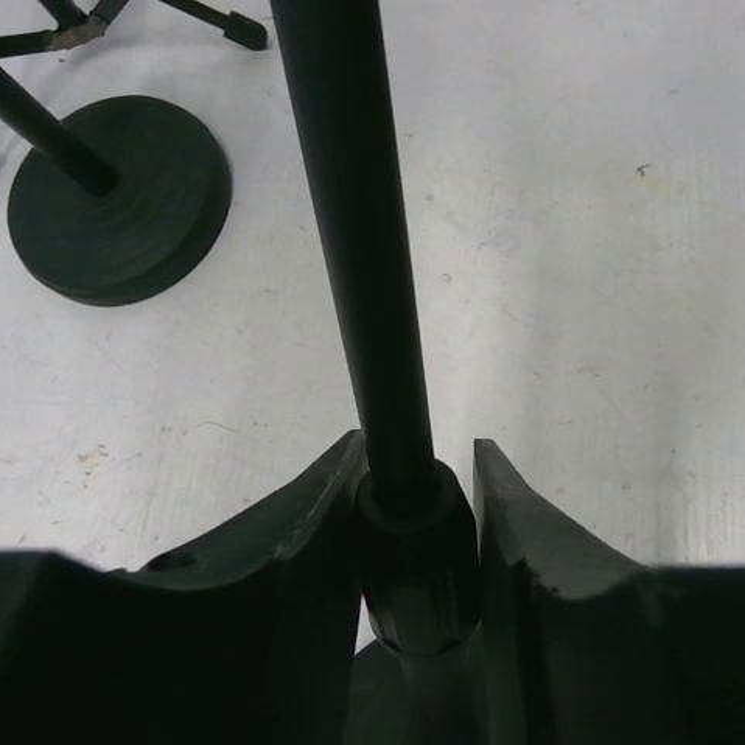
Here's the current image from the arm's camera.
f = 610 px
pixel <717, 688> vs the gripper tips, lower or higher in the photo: lower
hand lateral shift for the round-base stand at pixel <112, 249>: left 15.7 centimetres
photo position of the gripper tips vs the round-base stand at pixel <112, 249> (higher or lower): lower
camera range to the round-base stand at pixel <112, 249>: 29.3 centimetres
